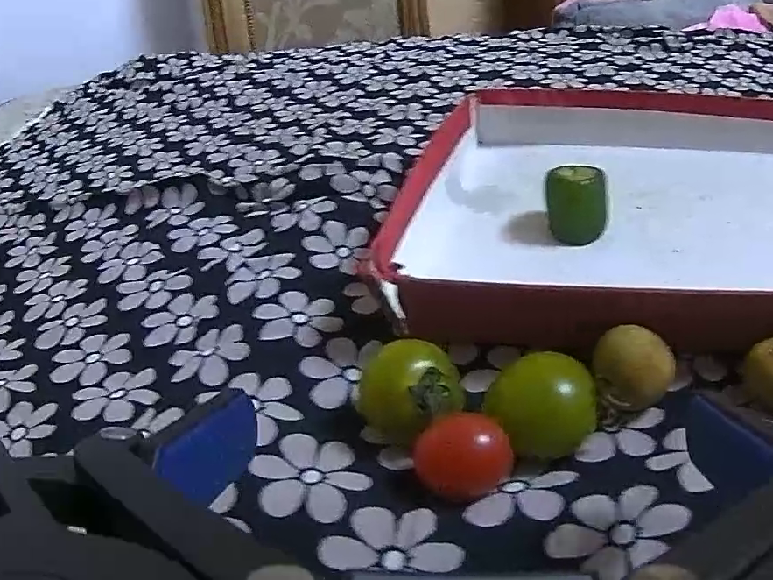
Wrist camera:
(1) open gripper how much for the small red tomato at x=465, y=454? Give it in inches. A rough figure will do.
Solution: 1 inch
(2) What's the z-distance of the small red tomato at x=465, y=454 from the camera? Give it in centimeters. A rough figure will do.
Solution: 17 centimeters
